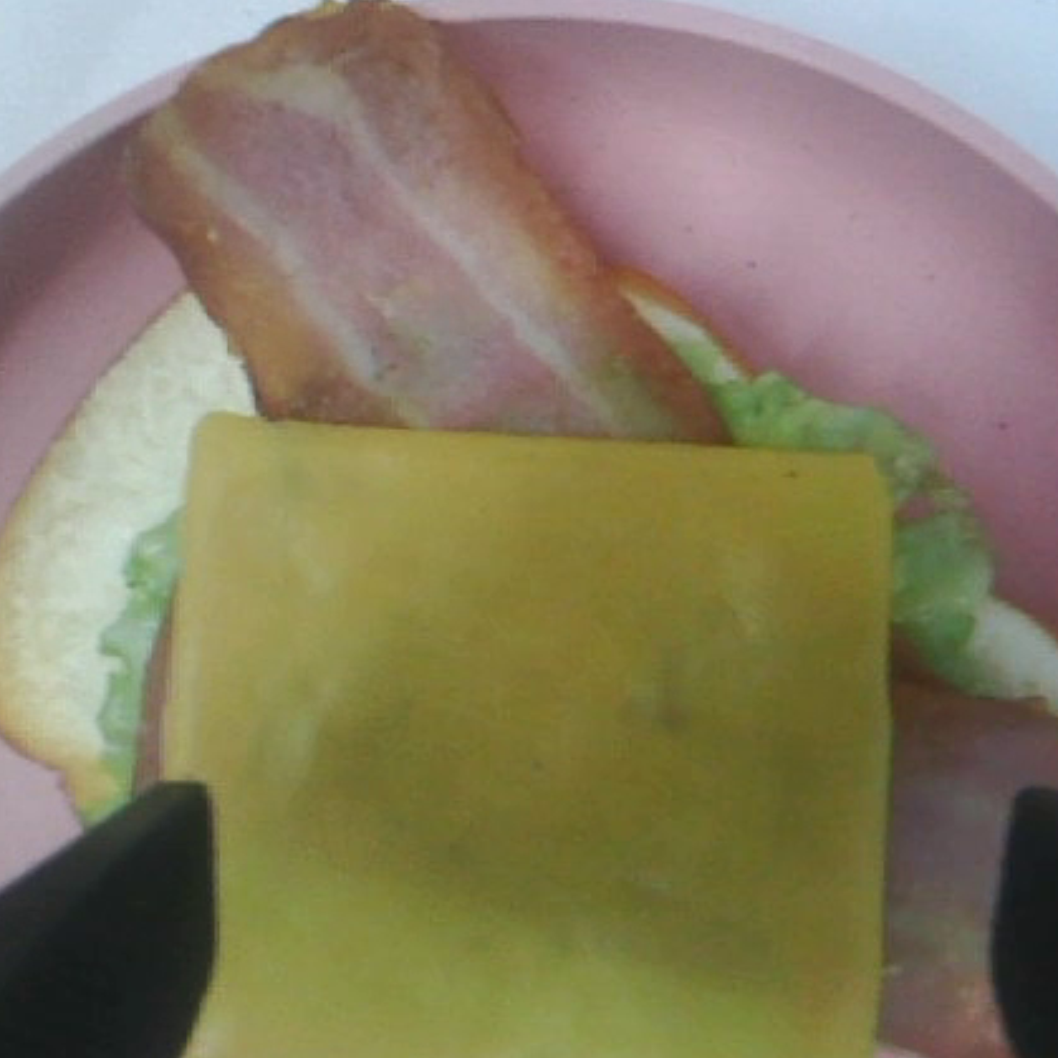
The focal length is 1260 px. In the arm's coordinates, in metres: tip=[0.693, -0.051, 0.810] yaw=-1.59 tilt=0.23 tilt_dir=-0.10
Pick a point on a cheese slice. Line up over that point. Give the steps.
Cheese slice: at (529, 705)
Spot straight below the gripper: (603, 790)
Offset right in the image ≈ -0.008 m
Offset up in the image ≈ 0.010 m
Image right, in the arm's axes = (cos(yaw), sin(yaw)) = (cos(-1.59), sin(-1.59)) = (-0.019, -1.000)
Image up, in the arm's axes = (-sin(yaw), cos(yaw)) = (1.000, -0.019)
Move = offset right · image right + offset up · image up = -0.008 · (-0.019, -1.000) + 0.010 · (1.000, -0.019) = (0.010, 0.008) m
Target = tip + move = (0.693, -0.051) + (0.010, 0.008) = (0.703, -0.043) m
Distance to move = √(0.010² + 0.008²) = 0.013 m
Lined up already (within 0.02 m)? 0.013 < 0.02, so yes
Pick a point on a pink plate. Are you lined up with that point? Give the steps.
Pink plate: at (859, 233)
Spot straight below the gripper: (603, 790)
Offset right in the image ≈ 0.036 m
Offset up in the image ≈ 0.068 m
Image right, in the arm's axes = (cos(yaw), sin(yaw)) = (cos(-1.59), sin(-1.59)) = (-0.019, -1.000)
Image up, in the arm's axes = (-sin(yaw), cos(yaw)) = (1.000, -0.019)
Move = offset right · image right + offset up · image up = 0.036 · (-0.019, -1.000) + 0.068 · (1.000, -0.019) = (0.067, -0.037) m
Target = tip + move = (0.693, -0.051) + (0.067, -0.037) = (0.760, -0.088) m
Distance to move = √(0.067² + (-0.037)²) = 0.077 m
Lined up (within 0.02 m)? 0.077 ≥ 0.02, so no
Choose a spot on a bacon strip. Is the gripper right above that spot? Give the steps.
Bacon strip: at (339, 188)
Spot straight below the gripper: (603, 790)
Offset right in the image ≈ -0.031 m
Offset up in the image ≈ 0.069 m
Image right, in the arm's axes = (cos(yaw), sin(yaw)) = (cos(-1.59), sin(-1.59)) = (-0.019, -1.000)
Image up, in the arm's axes = (-sin(yaw), cos(yaw)) = (1.000, -0.019)
Move = offset right · image right + offset up · image up = -0.031 · (-0.019, -1.000) + 0.069 · (1.000, -0.019) = (0.070, 0.030) m
Target = tip + move = (0.693, -0.051) + (0.070, 0.030) = (0.763, -0.021) m
Distance to move = √(0.070² + 0.030²) = 0.076 m
Lined up (within 0.02 m)? 0.076 ≥ 0.02, so no
